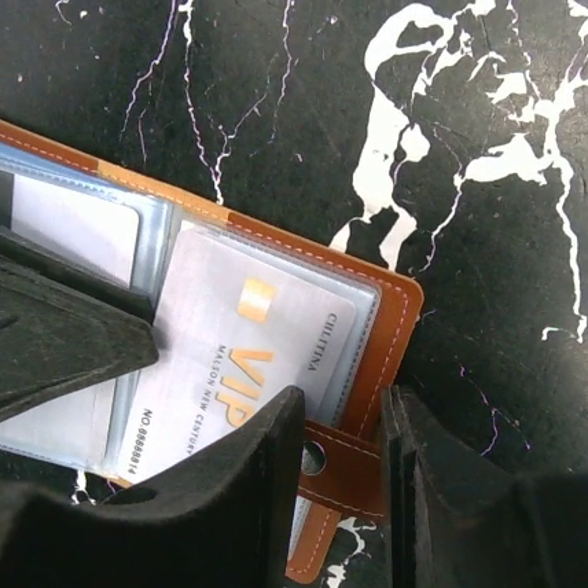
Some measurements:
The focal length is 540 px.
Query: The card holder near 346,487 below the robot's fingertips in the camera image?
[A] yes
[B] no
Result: A
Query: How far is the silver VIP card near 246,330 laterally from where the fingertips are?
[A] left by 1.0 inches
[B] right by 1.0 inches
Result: A
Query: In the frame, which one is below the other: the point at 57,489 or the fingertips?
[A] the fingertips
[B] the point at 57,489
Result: B
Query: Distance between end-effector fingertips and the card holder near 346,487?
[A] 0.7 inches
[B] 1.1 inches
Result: B
